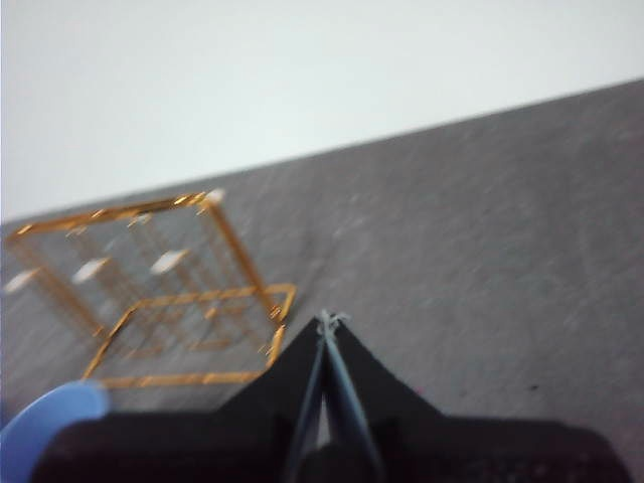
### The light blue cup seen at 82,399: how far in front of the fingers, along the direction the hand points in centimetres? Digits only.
19.3

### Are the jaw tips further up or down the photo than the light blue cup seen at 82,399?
up

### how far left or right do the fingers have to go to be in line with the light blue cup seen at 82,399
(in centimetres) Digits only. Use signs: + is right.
-20.1

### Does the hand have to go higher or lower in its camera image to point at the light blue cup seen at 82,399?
down

